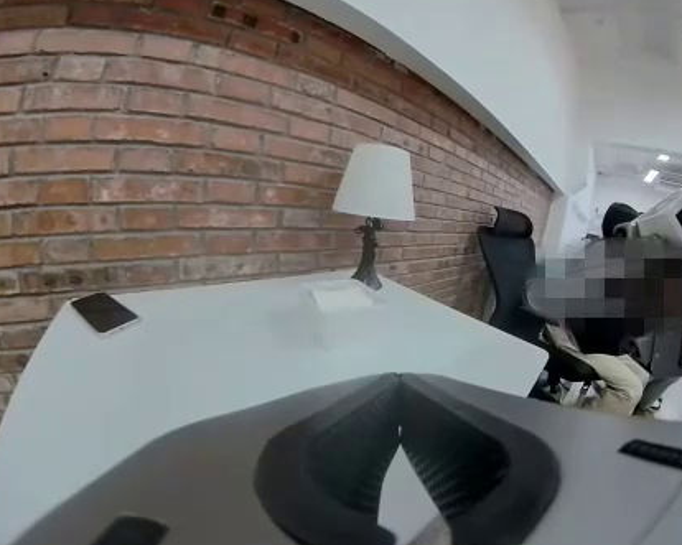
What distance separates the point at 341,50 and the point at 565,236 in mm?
3044

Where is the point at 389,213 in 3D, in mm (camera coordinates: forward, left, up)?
(547, -108, 135)

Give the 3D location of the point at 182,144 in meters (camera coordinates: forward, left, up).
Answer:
(0.467, 0.347, 0.258)

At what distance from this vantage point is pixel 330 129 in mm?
626

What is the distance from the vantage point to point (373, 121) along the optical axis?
0.68m

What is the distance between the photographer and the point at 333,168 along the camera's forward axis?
0.67 meters

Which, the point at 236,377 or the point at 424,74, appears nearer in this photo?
the point at 236,377

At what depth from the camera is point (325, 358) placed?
0.38 meters

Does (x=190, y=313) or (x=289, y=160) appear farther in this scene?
(x=289, y=160)

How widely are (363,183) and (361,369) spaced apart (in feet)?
1.28

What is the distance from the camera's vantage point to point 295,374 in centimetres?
33.9

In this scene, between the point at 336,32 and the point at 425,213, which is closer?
the point at 336,32

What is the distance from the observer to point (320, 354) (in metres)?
0.39

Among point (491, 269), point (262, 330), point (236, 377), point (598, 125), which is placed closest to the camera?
point (236, 377)

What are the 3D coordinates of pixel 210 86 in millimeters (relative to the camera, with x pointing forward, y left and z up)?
(449, 304, 388)

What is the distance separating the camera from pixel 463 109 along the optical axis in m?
0.87

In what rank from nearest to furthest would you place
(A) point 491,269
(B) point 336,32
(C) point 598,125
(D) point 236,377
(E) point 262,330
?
(D) point 236,377
(E) point 262,330
(B) point 336,32
(A) point 491,269
(C) point 598,125

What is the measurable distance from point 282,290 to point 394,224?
0.47 meters

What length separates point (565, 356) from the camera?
0.75 meters

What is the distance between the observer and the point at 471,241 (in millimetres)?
1222

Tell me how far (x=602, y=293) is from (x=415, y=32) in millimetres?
782

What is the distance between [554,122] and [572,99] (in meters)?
0.97

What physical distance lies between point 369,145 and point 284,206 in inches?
10.36
